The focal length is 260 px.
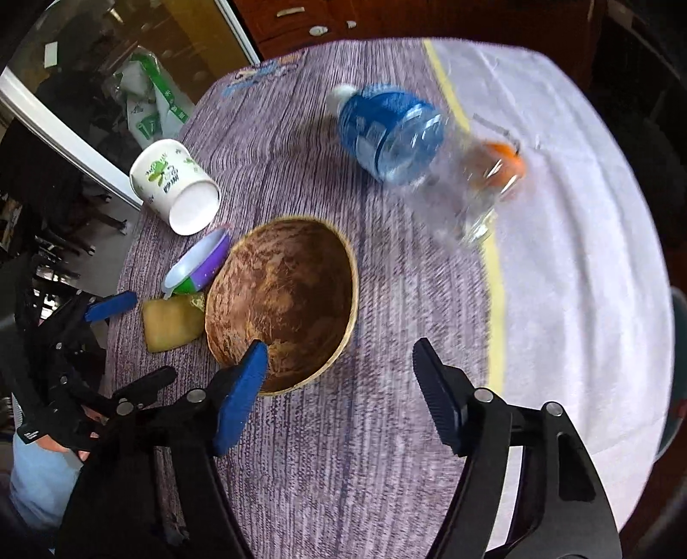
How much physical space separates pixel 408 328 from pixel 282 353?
0.259ft

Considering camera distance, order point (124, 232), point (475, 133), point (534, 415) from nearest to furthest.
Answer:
point (534, 415) → point (475, 133) → point (124, 232)

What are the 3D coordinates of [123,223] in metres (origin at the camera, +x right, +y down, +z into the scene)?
(-1.154, -0.290, 1.038)

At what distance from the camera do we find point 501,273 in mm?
146

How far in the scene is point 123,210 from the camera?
3.680ft

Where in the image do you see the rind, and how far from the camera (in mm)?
[171,323], 176 mm

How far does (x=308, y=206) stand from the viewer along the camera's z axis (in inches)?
7.45

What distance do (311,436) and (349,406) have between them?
3.2cm

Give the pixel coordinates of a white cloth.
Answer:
[579,257]

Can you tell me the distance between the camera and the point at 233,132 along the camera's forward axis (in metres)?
0.251

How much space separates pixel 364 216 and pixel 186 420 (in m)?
0.159

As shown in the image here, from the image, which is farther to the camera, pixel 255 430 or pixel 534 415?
pixel 255 430

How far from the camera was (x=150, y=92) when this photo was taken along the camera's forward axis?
562 millimetres

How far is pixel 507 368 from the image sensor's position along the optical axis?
12.8 cm

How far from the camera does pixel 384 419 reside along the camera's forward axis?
13.7 centimetres

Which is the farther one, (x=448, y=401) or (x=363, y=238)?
(x=363, y=238)

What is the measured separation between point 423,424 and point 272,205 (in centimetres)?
18.8

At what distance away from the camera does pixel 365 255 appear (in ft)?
0.559

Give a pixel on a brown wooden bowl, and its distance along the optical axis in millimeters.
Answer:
(283, 301), 172 millimeters

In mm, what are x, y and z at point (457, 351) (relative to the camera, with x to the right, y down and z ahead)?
(69, 43, 139)
